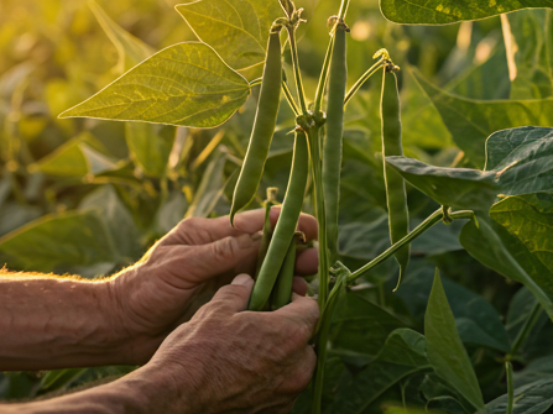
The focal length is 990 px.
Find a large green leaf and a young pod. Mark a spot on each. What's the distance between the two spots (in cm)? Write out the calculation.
Large green leaf: at (172, 89), depth ≈ 57.7 cm
Young pod: at (389, 173), depth ≈ 61.1 cm
Offset across the image ≈ 14.0 cm
Depth offset = 61.1 − 57.7 = 3.4 cm
Straight-line distance = √(offset across the image² + depth offset²) = √(14.0² + 3.4²) = 14.4 cm
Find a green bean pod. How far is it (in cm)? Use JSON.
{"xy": [334, 140], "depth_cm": 58.9}
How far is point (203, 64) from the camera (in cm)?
58.1
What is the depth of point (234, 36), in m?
0.617
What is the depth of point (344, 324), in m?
0.710
